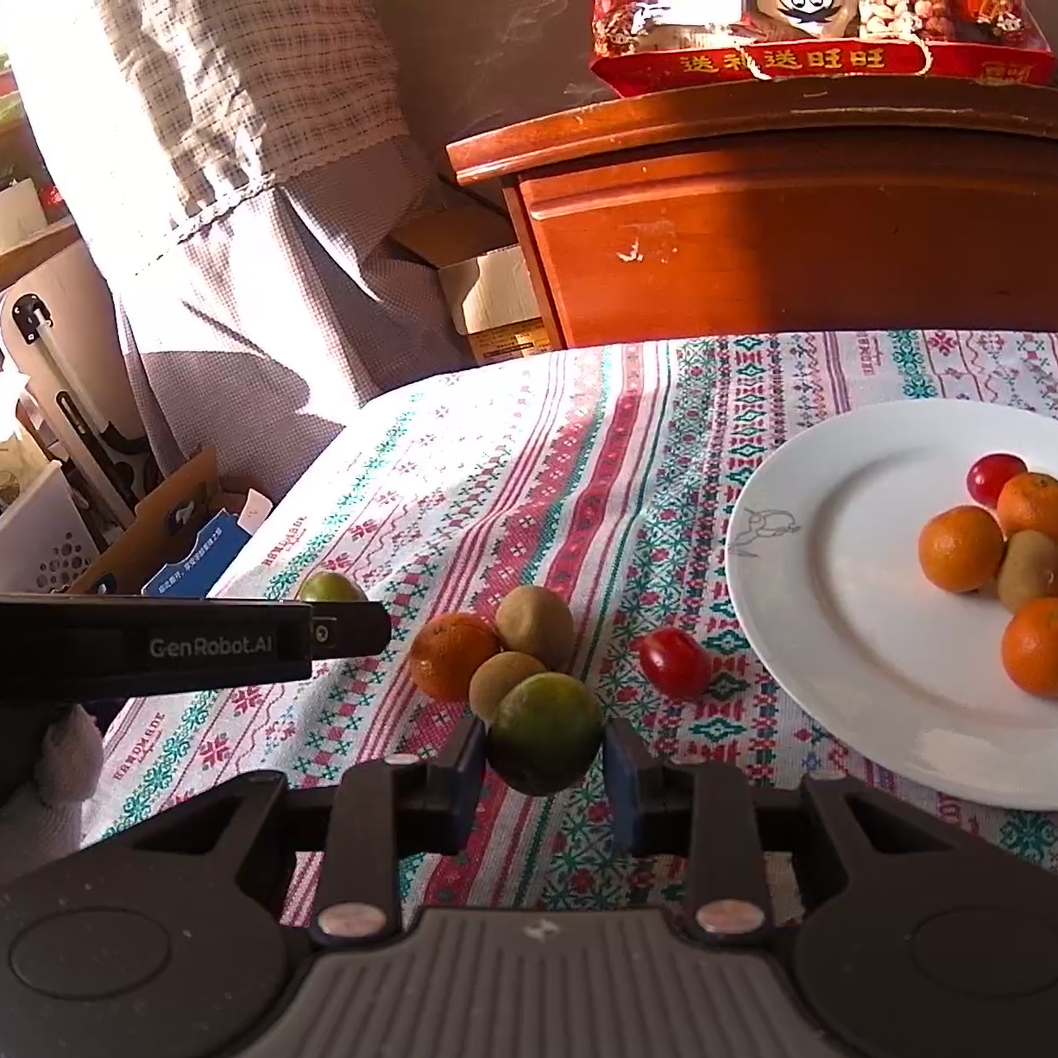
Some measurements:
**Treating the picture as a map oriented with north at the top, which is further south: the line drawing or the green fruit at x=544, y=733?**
the green fruit

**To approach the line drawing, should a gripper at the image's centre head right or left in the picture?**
right

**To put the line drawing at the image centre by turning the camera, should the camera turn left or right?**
right

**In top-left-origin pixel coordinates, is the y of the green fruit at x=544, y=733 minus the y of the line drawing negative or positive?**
positive

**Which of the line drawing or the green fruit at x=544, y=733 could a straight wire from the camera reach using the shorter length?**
the green fruit

